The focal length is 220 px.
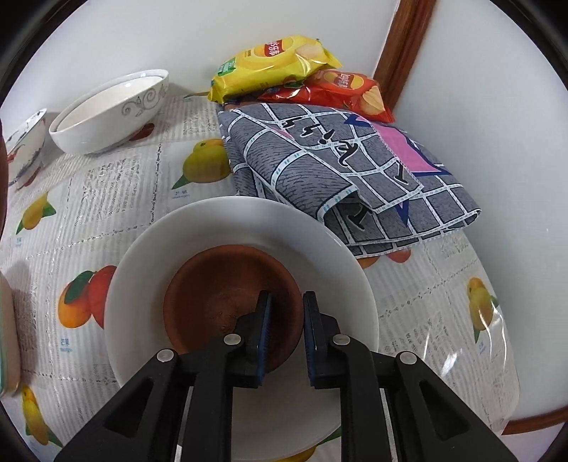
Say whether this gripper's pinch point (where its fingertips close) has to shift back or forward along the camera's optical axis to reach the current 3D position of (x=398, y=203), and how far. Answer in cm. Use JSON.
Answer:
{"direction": "forward", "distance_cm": 4.3}

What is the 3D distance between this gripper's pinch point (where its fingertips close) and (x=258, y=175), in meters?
0.09

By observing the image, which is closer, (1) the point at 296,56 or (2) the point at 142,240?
(2) the point at 142,240

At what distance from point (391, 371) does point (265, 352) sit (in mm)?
48

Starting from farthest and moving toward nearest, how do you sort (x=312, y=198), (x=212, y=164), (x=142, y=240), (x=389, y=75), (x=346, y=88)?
(x=389, y=75), (x=346, y=88), (x=212, y=164), (x=312, y=198), (x=142, y=240)

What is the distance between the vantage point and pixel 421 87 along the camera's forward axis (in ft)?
1.03

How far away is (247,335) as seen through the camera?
0.08 m

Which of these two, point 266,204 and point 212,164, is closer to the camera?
point 266,204

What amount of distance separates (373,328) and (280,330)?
4.6 centimetres

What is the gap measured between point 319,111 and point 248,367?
24.1cm

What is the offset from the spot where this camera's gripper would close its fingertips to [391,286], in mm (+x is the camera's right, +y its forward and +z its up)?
(84, 35, 0)

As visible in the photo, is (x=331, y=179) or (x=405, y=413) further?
(x=331, y=179)

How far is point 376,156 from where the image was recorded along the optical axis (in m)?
0.21

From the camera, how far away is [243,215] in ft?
0.36

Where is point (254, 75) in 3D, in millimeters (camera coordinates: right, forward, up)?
(-46, 226, 220)

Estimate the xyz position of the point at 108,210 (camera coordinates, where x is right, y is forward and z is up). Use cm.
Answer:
(-17.0, 15.2, 3.0)

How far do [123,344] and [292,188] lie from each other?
0.12 m

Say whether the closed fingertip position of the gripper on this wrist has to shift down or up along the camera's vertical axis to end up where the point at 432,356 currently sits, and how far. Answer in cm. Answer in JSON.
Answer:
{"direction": "down", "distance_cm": 5.9}

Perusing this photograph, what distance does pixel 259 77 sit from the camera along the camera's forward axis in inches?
8.98

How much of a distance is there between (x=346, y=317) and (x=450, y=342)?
0.14 meters

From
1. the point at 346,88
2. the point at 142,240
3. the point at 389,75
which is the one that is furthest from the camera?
the point at 389,75

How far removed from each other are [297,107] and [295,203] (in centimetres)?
15.7

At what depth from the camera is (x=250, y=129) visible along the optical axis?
0.15 meters

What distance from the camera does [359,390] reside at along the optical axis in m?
0.05

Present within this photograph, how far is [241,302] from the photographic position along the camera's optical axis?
4.82 inches

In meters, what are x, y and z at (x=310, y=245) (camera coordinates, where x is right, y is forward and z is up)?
(0.011, 0.111, -0.002)

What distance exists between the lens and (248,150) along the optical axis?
0.15 metres
